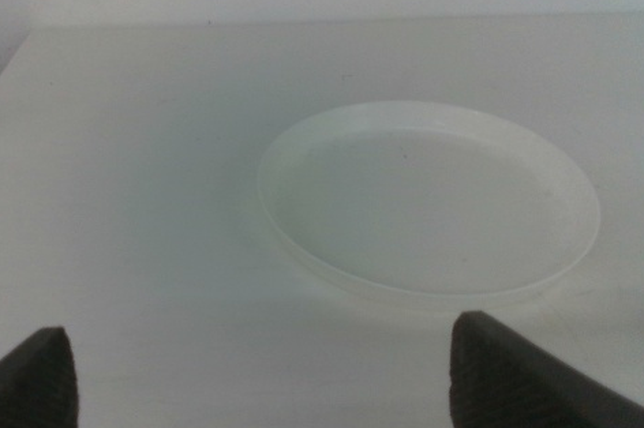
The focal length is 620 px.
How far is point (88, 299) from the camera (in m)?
0.317
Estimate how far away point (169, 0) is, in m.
0.602
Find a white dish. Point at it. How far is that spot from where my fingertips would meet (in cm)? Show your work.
Where the fingertips would meet: at (268, 366), depth ~ 11.9 cm
White dish: at (429, 206), depth ~ 36.7 cm
Forward = object depth - fingertip depth = 36.7 - 11.9 = 24.8 cm
Right of the fingertips ~ 10.3 cm
Down from the fingertips ~ -3.1 cm
Distance = sqrt(forward**2 + right**2 + down**2) = sqrt(24.8**2 + 10.3**2 + (-3.1)**2) = 27.0 cm
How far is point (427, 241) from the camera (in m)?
0.341
